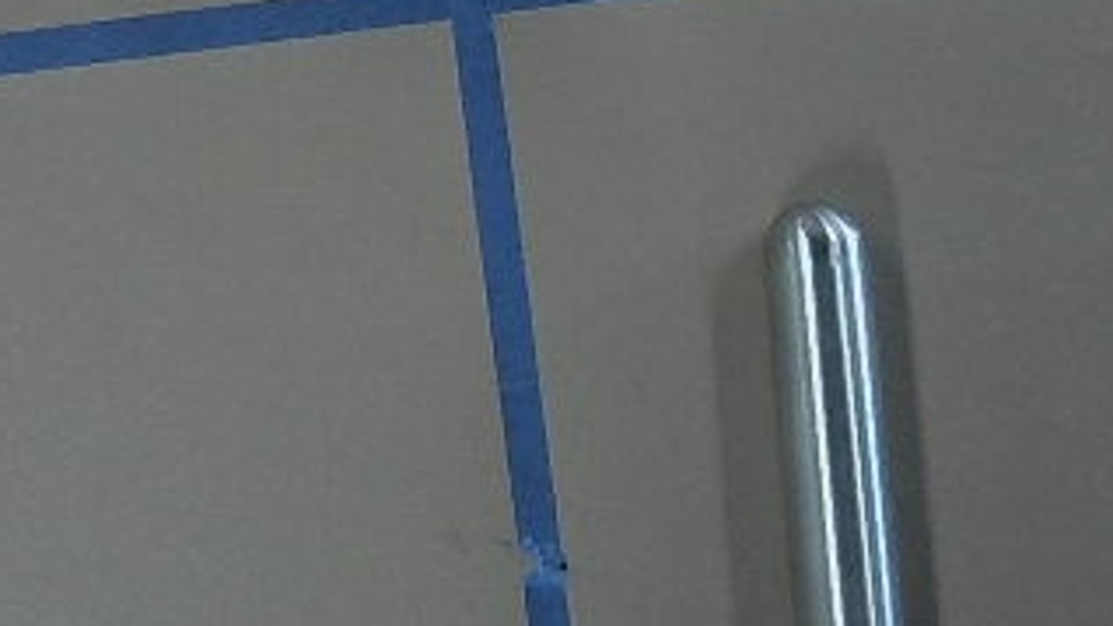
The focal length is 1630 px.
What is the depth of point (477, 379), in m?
0.384
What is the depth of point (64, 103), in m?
0.382
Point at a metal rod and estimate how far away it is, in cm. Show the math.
Position in the image: (824, 281)
Endpoints: (796, 565), (897, 556)
Size in pixels = √((897 − 796)² + (565 − 556)²) = 101 px
Actual size ≈ 2.3 cm
Depth = focal length × actual size ÷ size in pixels = 1630 × 2.3 ÷ 101 = 37.1 cm
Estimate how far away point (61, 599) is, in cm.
37.9
